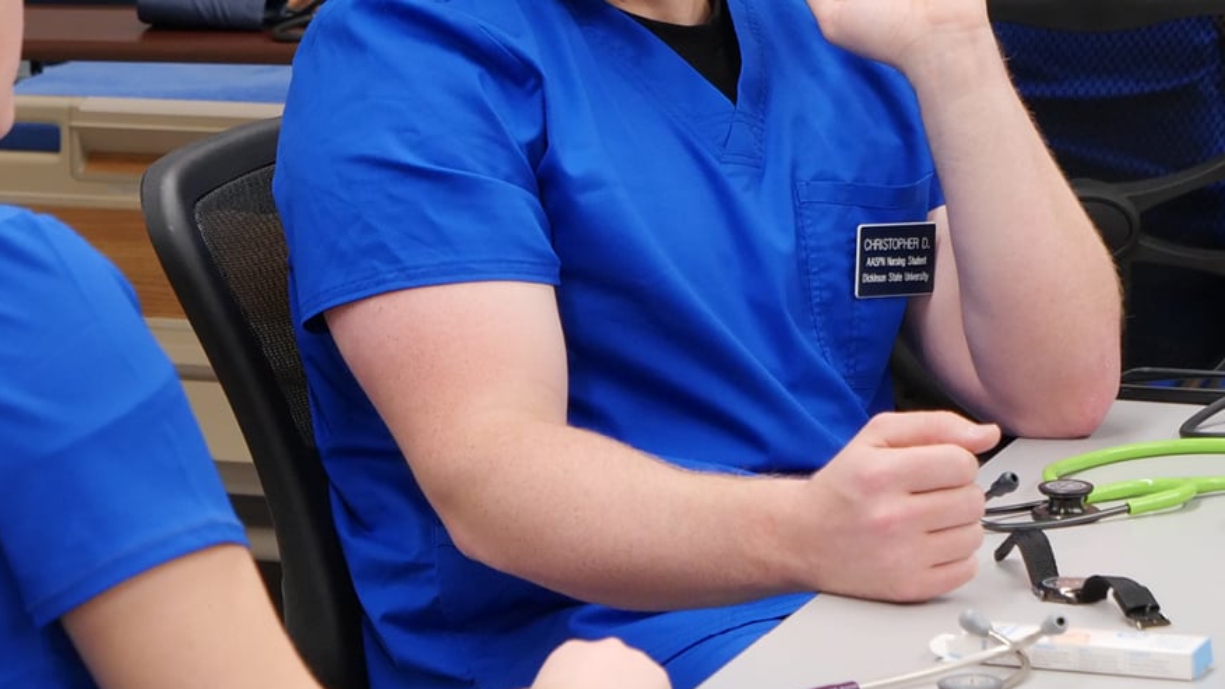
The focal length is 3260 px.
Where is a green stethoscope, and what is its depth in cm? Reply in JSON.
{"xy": [1141, 491], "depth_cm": 242.4}
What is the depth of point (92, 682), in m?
1.904
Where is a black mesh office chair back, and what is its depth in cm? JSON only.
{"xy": [259, 372], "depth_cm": 254.0}
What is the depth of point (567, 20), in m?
2.585
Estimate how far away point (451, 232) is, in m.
2.377
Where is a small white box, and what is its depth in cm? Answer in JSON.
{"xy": [1116, 654], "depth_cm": 202.1}
